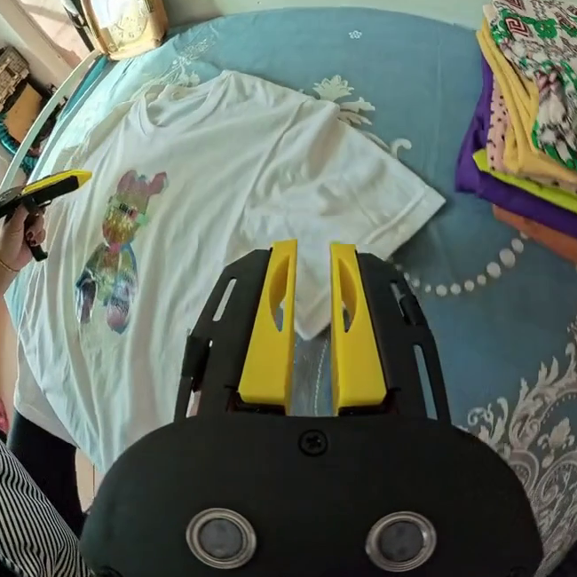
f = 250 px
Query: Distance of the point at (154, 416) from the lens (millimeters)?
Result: 275 millimeters
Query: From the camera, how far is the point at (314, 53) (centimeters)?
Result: 29.2 centimeters
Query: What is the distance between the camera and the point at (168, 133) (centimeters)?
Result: 34.3 centimeters
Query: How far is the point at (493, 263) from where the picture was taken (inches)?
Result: 7.8 inches
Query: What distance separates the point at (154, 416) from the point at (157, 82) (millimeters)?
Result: 655 millimeters
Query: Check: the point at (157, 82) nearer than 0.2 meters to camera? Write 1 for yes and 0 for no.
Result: 0
